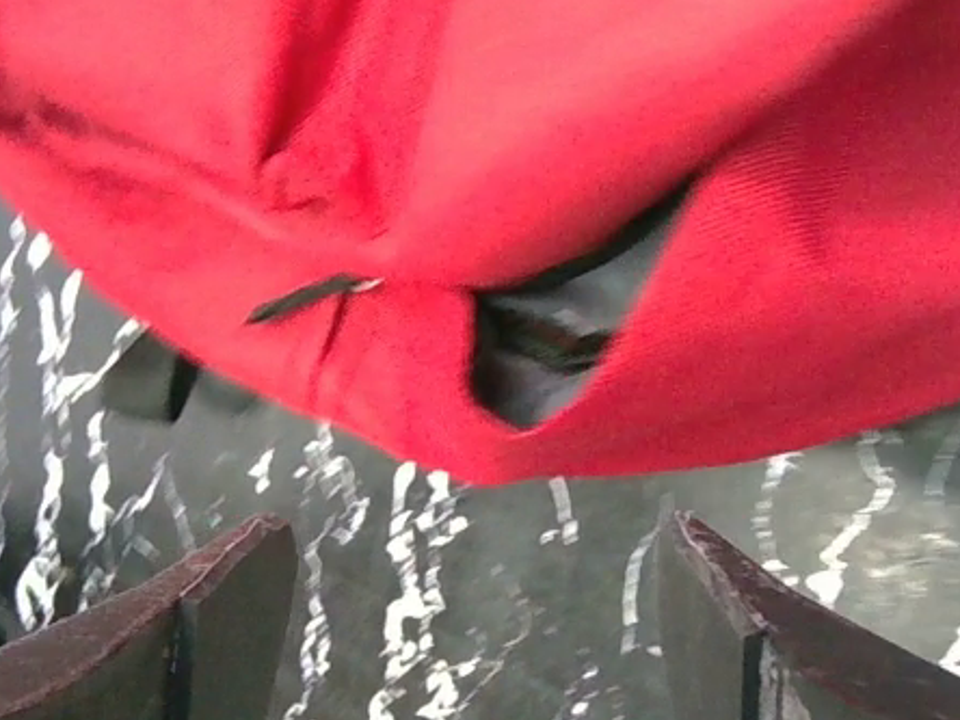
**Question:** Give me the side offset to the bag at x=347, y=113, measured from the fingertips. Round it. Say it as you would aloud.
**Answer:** Four centimetres to the left.

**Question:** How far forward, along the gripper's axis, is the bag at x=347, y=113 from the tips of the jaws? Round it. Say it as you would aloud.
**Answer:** Fifteen centimetres.

